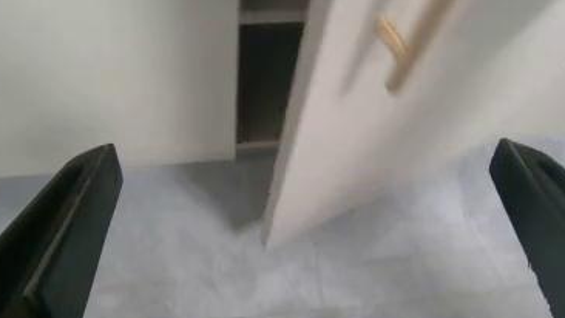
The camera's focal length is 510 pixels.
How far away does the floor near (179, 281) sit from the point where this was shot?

82.3 cm

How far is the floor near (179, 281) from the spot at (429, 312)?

42.6 cm

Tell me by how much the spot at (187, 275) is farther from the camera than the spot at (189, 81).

26.1 cm

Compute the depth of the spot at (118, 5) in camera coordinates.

44.1 cm

